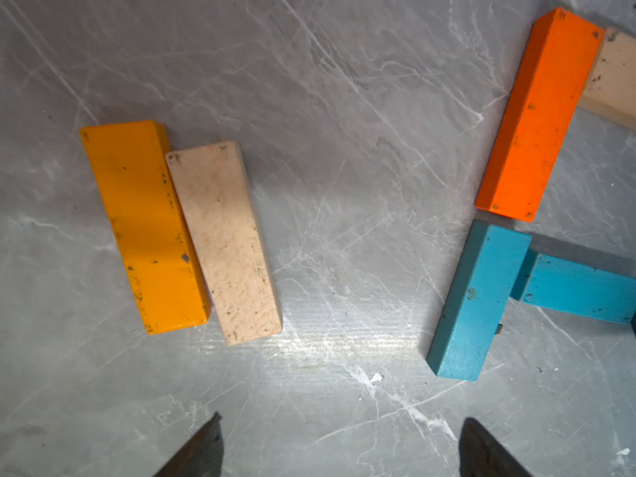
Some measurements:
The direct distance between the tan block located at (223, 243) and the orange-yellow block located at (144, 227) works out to 33 mm.
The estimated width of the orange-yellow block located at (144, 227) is 30 mm.
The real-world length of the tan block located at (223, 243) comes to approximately 88 mm.
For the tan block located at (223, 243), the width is 30 mm.
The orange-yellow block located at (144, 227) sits 132 mm from the camera.
